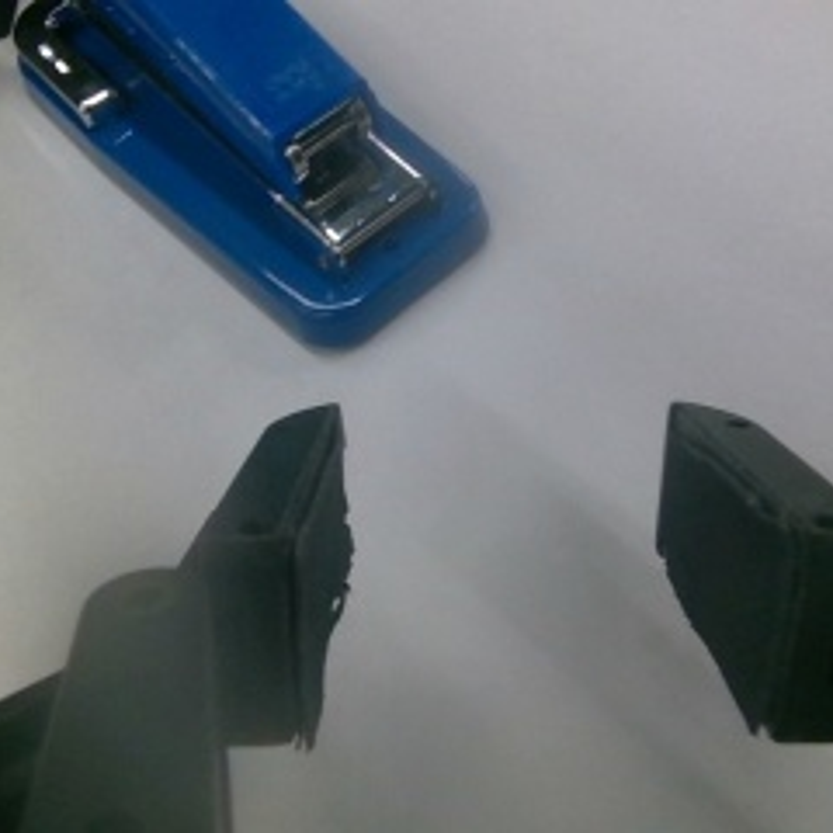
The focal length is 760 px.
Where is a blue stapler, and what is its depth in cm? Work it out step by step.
Location: (199, 91)
Endpoints: (163, 218), (329, 45)
Apparent span = sqrt((329 - 163)**2 + (218 - 45)**2) = 240 px
True span ~ 5.3 cm
Depth = focal length * true span / apparent span = 760 * 5.3 / 240 = 16.8 cm
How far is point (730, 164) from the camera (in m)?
0.171
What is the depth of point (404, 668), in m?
0.126
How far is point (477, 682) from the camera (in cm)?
12.4
